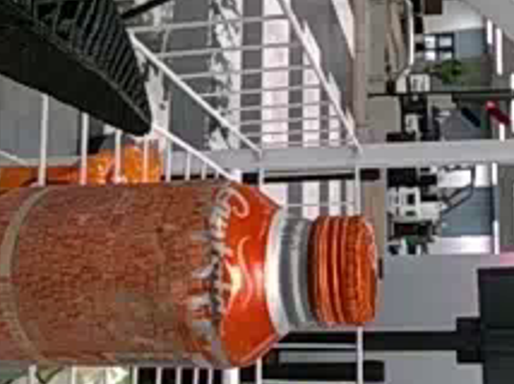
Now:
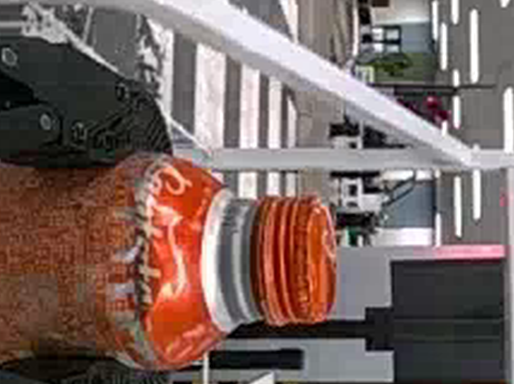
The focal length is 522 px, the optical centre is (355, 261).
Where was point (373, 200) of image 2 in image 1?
[431, 208]
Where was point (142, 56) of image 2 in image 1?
[213, 72]
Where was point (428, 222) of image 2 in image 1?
[486, 228]
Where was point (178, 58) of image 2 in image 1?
[246, 73]
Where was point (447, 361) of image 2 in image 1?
out of view
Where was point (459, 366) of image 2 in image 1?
out of view
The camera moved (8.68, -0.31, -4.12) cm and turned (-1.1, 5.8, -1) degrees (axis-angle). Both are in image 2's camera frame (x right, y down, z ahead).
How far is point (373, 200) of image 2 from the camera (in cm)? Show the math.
Same point in image 1: (431, 208)
Lens distortion: small
Without the rotation = (431, 208) rotated by (1.1, -5.8, 1) degrees = (379, 199)
Shift in x = 379 - 373 = 6 px, too small to triangulate
Depth ~ 841.2 cm
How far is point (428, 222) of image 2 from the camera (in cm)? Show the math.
Same point in image 1: (486, 228)
Lens distortion: small
Without the rotation = (486, 228) rotated by (1.1, -5.8, 1) degrees = (432, 220)
Shift in x = 432 - 428 = 4 px, too small to triangulate
Depth ~ 857.2 cm
